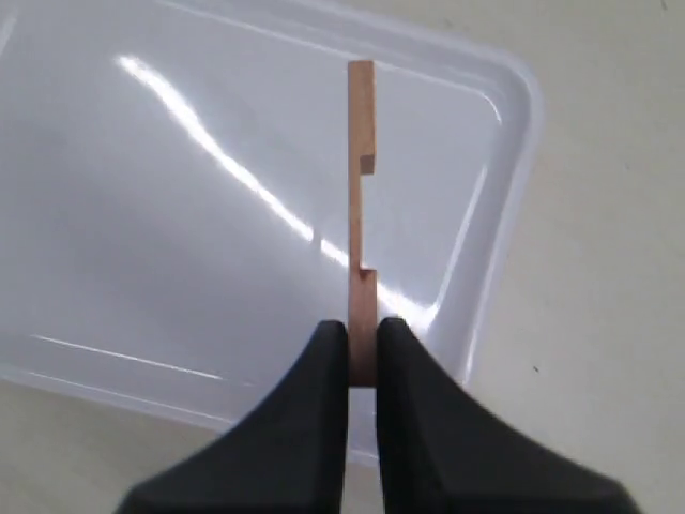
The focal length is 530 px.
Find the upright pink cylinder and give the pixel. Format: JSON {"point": null}
From the camera, how far is the white tray near 162,214? (Unit: cm) Format: JSON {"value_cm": 23.3}
distance camera the spot at 512,444
(Unit: cm) Format: JSON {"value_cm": 6.7}
Give me the depth of the spot at 36,365. (Unit: cm) Format: JSON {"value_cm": 22.4}
